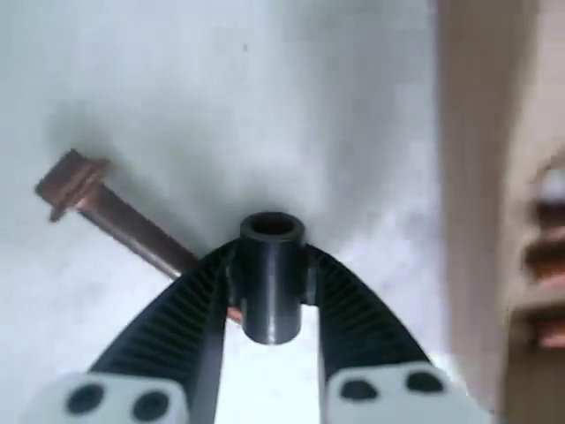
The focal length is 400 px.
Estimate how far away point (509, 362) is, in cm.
15.1
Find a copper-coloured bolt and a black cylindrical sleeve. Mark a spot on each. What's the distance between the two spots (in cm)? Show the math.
Copper-coloured bolt: pixel (114, 217), depth ≈ 12.0 cm
Black cylindrical sleeve: pixel (272, 292), depth ≈ 12.1 cm
Gap across the image ≈ 5.3 cm
Depth gap = 12.1 - 12.0 = 0.1 cm
Total distance = √(gap across the image² + depth gap²) = √(5.3² + 0.1²) = 5.3 cm
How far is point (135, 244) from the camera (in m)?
0.125
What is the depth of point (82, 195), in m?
0.115
